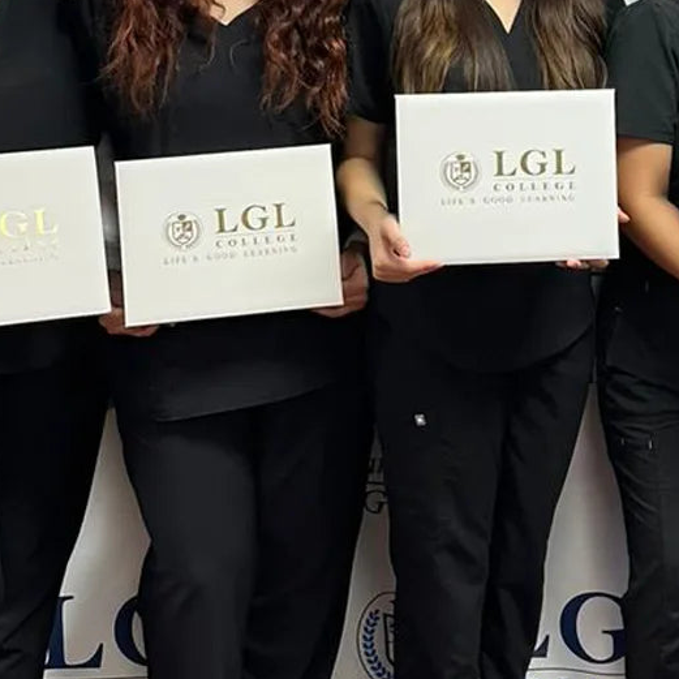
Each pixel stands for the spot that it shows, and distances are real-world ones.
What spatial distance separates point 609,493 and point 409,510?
0.46 m

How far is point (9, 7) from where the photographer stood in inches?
69.7

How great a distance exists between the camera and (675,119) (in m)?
1.83

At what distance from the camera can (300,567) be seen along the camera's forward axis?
1959 millimetres

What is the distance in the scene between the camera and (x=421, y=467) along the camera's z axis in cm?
187

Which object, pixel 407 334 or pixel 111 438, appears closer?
pixel 407 334

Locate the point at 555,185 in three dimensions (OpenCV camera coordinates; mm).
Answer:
(270, -192, 1719)

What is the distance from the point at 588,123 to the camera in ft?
5.60

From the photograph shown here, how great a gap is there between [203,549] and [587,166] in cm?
70

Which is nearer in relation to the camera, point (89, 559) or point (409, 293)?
point (409, 293)

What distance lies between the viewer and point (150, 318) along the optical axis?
5.84 feet

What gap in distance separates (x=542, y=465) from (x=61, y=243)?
2.28 feet

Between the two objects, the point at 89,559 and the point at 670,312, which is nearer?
the point at 670,312

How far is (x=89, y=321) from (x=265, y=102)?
40 cm

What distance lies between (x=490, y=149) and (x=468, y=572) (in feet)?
1.95

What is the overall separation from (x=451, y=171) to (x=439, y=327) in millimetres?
216

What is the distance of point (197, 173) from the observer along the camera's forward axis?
1.76m

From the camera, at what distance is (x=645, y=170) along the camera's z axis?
1831 millimetres

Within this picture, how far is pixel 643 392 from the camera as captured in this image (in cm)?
192

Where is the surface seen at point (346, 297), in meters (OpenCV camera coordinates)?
(0.01, -0.06, 1.85)

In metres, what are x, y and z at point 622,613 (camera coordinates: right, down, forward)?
(0.44, 0.43, 2.16)
